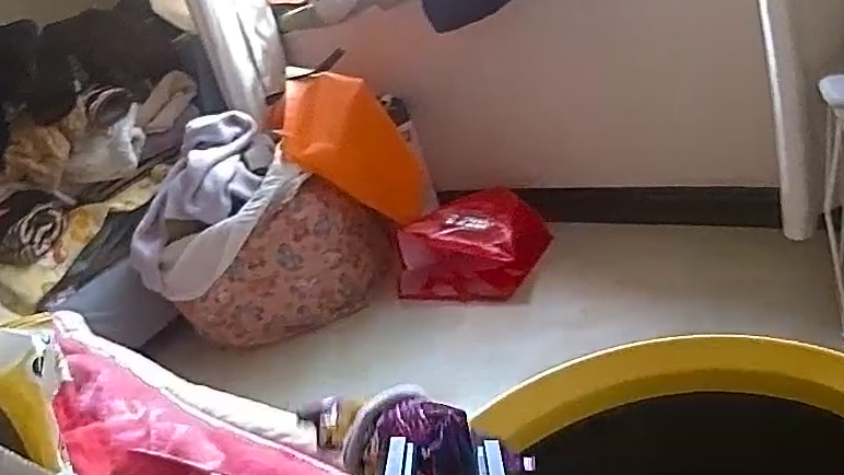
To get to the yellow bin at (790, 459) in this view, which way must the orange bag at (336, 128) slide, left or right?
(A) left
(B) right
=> B
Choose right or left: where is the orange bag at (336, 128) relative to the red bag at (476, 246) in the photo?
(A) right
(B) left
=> B
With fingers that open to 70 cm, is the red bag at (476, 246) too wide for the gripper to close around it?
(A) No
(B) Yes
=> A
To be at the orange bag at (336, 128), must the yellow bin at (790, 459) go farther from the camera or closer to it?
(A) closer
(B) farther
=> B
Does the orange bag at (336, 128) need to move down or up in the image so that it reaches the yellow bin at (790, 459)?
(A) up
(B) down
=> B
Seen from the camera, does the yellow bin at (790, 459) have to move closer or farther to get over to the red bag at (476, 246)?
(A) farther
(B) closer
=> A
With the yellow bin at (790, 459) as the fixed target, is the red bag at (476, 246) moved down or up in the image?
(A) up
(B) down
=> B
